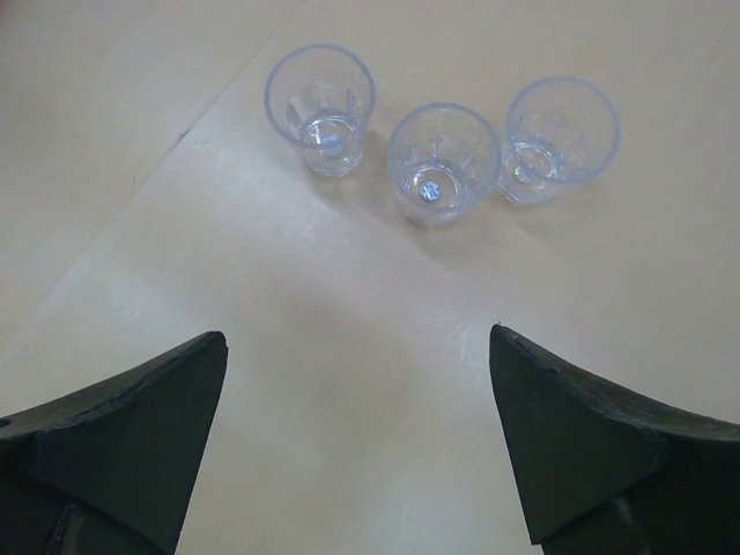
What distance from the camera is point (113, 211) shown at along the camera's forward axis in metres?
0.33

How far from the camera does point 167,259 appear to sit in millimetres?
322

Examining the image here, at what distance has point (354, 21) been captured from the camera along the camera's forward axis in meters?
0.34

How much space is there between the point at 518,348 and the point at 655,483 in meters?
0.06

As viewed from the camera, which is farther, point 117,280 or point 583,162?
point 117,280

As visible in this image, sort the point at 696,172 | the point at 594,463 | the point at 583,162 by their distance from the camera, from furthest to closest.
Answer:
the point at 696,172 > the point at 583,162 > the point at 594,463

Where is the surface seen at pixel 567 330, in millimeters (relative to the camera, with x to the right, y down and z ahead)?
(132, 33, 309)

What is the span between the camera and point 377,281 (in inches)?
12.47

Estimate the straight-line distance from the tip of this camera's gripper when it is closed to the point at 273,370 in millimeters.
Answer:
179

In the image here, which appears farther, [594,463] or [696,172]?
[696,172]

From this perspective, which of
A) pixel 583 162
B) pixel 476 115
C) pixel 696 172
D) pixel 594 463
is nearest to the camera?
pixel 594 463

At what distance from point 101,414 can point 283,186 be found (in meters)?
0.26

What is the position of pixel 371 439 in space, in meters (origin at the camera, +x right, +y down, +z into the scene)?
(0.000, 0.106, 0.304)

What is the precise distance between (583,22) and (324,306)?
285mm

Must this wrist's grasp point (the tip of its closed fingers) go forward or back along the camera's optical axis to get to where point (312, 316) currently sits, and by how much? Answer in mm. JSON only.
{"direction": "forward", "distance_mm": 166}

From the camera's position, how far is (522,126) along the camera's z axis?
30.8 cm

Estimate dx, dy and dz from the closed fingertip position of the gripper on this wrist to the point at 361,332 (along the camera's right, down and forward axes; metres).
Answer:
(-0.002, 0.016, 0.164)

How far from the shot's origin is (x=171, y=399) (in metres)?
0.11

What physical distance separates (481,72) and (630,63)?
110 millimetres

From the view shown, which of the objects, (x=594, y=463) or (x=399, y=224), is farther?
(x=399, y=224)

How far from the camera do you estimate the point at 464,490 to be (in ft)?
0.98

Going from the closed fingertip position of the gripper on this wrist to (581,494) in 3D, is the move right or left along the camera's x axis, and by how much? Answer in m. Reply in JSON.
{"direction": "right", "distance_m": 0.044}

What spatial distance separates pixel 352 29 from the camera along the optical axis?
34.1 centimetres

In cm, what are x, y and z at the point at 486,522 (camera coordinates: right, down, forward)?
(7.4, 15.7, 29.6)

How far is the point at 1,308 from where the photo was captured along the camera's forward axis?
322mm

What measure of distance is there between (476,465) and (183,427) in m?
0.23

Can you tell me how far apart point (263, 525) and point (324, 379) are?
0.338ft
